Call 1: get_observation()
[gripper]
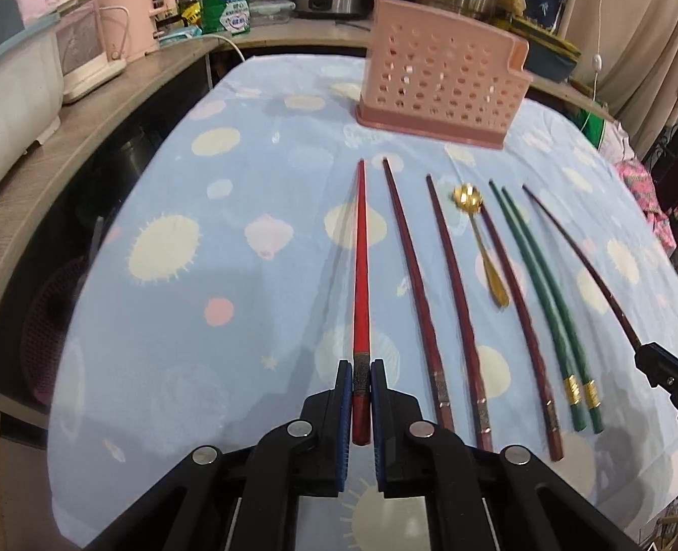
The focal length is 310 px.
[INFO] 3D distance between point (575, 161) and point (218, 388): 53cm.
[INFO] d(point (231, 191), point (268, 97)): 18cm.
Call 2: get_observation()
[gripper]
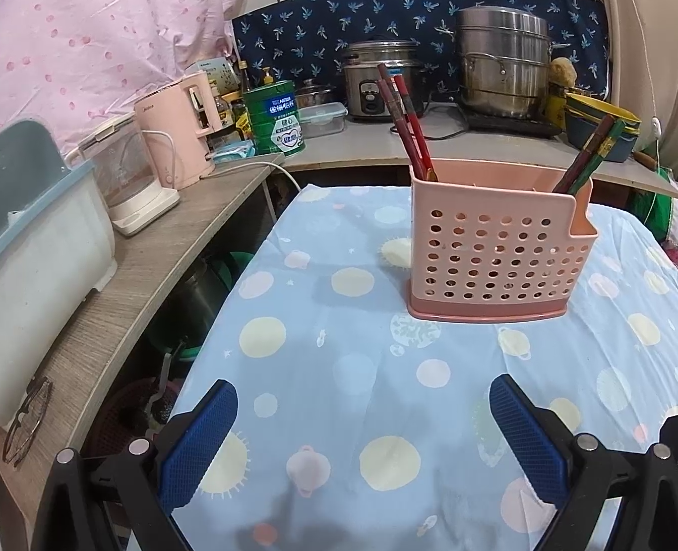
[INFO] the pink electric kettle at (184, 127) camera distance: 56cm.
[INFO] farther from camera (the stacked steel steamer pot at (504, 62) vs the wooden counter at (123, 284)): The stacked steel steamer pot.
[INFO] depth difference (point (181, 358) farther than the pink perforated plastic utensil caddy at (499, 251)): 30cm.
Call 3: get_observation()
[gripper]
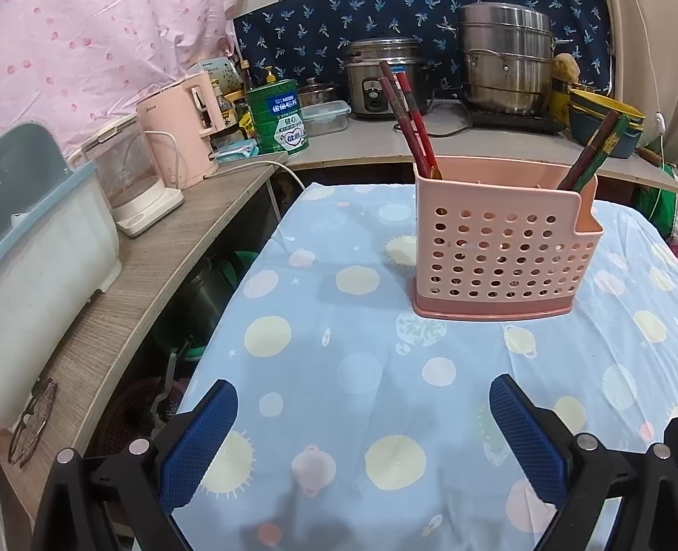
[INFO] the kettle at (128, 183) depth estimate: 61cm.
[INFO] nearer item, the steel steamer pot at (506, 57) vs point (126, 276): Point (126, 276).
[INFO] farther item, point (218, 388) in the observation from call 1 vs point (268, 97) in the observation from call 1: Point (268, 97) in the observation from call 1.
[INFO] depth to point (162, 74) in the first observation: 34cm.
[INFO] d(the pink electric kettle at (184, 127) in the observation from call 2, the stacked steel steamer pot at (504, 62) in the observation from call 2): 77cm.
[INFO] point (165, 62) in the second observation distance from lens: 68cm.
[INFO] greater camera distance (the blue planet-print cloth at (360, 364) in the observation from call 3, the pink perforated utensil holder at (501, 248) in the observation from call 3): The blue planet-print cloth.
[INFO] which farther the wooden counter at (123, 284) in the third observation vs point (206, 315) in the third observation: Point (206, 315) in the third observation.
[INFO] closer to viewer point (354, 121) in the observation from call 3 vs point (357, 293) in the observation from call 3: Point (357, 293) in the observation from call 3.
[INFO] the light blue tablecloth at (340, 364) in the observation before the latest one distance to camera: 28cm.
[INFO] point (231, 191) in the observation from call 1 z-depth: 24cm.
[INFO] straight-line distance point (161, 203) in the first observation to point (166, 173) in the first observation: 4cm.
